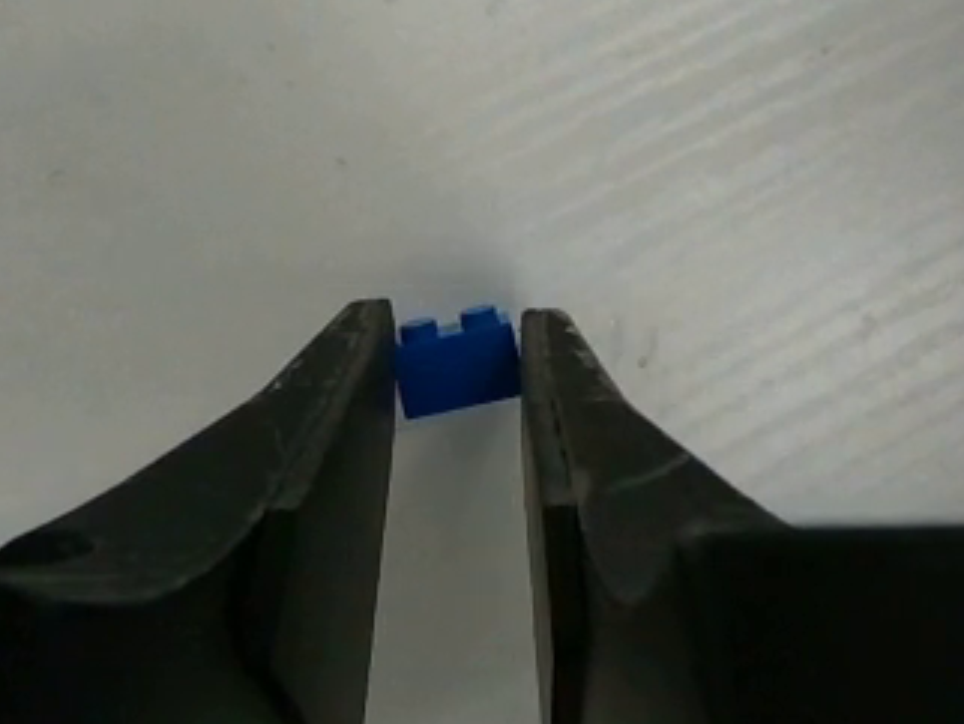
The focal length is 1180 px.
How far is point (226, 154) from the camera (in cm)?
15.7
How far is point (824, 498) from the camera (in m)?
0.16
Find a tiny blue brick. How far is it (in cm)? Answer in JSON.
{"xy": [465, 366], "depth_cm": 15.1}
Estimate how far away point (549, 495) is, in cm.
8.6
